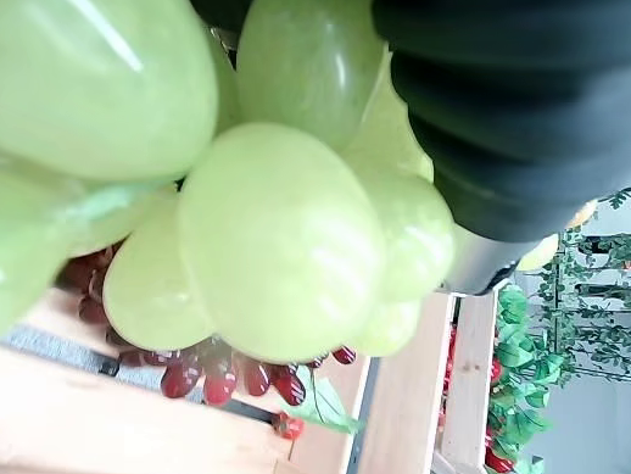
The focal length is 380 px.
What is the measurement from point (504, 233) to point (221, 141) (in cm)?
6.0

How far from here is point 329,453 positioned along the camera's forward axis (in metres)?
0.34

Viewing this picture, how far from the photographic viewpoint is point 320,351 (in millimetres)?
68

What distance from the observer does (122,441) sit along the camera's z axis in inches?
8.99

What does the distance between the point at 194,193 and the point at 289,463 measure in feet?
1.12

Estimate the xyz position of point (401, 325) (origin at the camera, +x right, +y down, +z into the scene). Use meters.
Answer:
(0.021, 0.022, 0.095)

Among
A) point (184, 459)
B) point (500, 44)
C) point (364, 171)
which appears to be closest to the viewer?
point (500, 44)

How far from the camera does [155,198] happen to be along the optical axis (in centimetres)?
8.6

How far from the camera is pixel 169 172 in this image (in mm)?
66

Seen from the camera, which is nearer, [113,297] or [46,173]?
[46,173]

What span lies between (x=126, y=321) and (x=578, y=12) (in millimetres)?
99

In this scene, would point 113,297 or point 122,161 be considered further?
point 113,297

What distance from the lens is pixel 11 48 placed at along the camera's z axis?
4.6 cm

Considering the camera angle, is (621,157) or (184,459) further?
(184,459)

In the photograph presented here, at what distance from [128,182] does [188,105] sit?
0.02 meters

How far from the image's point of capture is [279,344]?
0.06 m

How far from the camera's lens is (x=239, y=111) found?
79mm

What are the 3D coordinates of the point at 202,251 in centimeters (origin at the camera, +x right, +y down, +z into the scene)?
(-2.0, 0.3, 6.5)

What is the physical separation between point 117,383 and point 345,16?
0.797ft

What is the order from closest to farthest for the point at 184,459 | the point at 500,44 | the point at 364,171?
the point at 500,44, the point at 364,171, the point at 184,459

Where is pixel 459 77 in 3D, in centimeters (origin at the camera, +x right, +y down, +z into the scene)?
(2.3, -2.5, 6.3)

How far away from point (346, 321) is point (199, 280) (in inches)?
1.07

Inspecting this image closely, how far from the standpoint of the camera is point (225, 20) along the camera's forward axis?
3.40 inches
